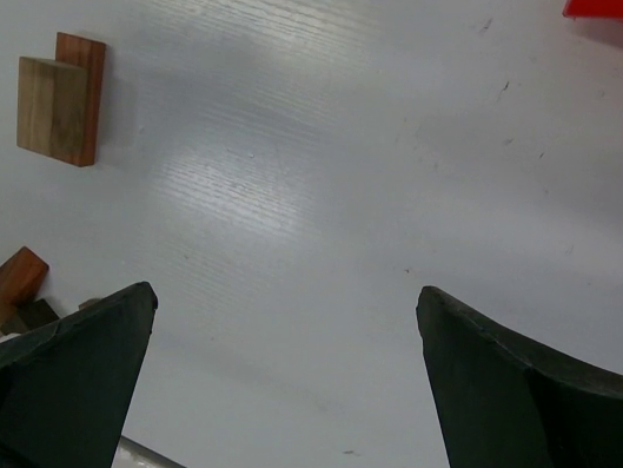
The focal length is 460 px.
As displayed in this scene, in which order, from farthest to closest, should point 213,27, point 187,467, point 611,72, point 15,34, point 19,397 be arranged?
1. point 187,467
2. point 15,34
3. point 213,27
4. point 611,72
5. point 19,397

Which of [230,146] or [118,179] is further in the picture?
[118,179]

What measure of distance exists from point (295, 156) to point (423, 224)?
94 millimetres

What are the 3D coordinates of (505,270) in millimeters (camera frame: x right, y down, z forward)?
(120, 23, 289)

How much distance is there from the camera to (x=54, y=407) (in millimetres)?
90

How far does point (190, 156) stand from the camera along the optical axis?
12.79 inches

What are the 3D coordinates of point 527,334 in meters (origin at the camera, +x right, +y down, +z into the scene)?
(0.137, 0.064, 0.296)

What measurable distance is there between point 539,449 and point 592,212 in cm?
23.7

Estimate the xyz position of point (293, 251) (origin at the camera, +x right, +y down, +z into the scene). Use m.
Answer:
(-0.013, 0.012, 0.323)

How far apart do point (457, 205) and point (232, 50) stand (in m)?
0.174

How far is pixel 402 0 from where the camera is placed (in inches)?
10.44

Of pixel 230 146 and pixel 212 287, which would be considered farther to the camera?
pixel 212 287

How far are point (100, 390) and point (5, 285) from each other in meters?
0.332

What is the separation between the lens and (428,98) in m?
0.275

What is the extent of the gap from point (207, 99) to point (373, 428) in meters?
0.265

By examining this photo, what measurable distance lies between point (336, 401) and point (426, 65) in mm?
241

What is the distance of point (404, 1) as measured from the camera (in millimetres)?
265

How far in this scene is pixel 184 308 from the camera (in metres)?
0.361

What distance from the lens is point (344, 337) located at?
331mm

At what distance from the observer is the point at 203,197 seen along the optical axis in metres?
0.331

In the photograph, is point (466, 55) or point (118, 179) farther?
point (118, 179)

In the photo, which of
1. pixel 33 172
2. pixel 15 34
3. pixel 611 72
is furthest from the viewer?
pixel 33 172

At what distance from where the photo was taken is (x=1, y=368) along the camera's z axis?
0.077m
